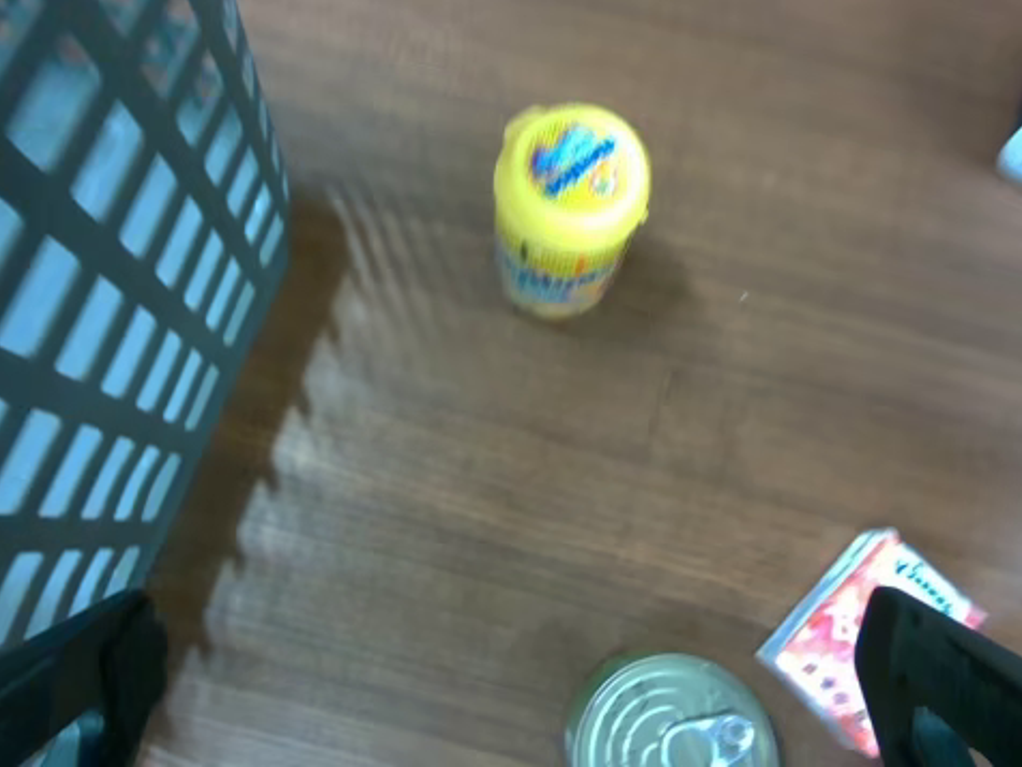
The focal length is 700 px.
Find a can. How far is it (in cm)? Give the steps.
Location: (570, 179)
Edges: (497, 211), (645, 211)
Apparent size = 645 − 497 = 148 px
Actual size ≈ 5.4 cm
Distance = focal length × actual size / apparent size = 700 × 5.4 / 148 = 25.5 cm
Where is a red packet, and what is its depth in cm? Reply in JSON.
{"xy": [808, 649], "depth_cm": 26.9}
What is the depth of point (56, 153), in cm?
14.5
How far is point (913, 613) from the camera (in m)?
0.083
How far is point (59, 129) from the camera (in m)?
0.144
